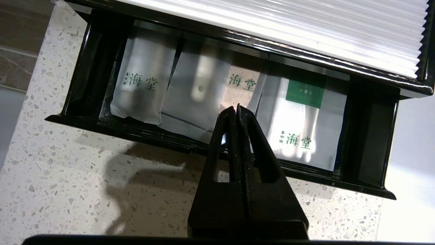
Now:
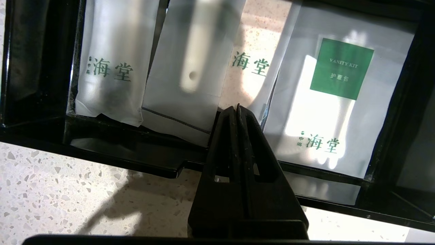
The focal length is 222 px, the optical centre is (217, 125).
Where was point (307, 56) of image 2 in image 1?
[282, 77]
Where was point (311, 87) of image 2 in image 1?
[287, 99]
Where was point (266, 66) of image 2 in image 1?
[254, 84]
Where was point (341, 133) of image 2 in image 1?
[311, 133]
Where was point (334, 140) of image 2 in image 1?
[307, 138]
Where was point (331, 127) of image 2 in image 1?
[303, 128]
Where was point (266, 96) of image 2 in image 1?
[254, 106]
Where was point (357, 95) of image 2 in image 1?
[320, 104]
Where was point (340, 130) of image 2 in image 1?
[311, 130]
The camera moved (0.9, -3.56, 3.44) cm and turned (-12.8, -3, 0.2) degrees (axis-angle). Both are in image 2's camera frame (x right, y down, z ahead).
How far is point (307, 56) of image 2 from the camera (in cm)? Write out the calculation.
In image 1: (282, 77)
Lens distortion: small
With the camera's turn undone = (282, 77) rotated by (12.8, 3, -0.2) degrees = (300, 20)
Parallax in y = 20 − 56 = -36 px
Pixels from centre = 20 − 125 = -105 px
Depth = (focal length × move down − pixels from centre × move ahead) / parallax = (222 × (-3.56) − (-105) × 3.44) / (-36) = (-790.32 − (-361.2)) / (-36) = -429.12 / (-36) = 11.9 cm
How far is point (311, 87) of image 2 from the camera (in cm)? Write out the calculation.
In image 1: (287, 99)
Lens distortion: small
With the camera's turn undone = (287, 99) rotated by (12.8, 3, -0.2) degrees = (304, 45)
Parallax in y = 45 − 87 = -42 px
Pixels from centre = 45 − 125 = -80 px
Depth = (focal length × move down − pixels from centre × move ahead) / parallax = (222 × (-3.56) − (-80) × 3.44) / (-42) = (-790.32 − (-275.2)) / (-42) = -515.12 / (-42) = 12.3 cm
